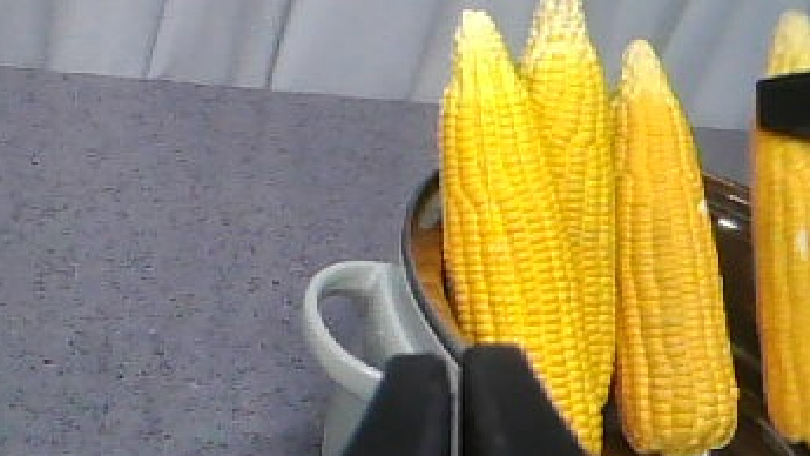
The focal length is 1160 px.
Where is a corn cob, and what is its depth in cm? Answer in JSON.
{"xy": [677, 386], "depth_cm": 46.4}
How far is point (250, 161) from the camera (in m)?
0.709
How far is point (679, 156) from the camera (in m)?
0.499
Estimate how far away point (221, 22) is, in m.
0.757
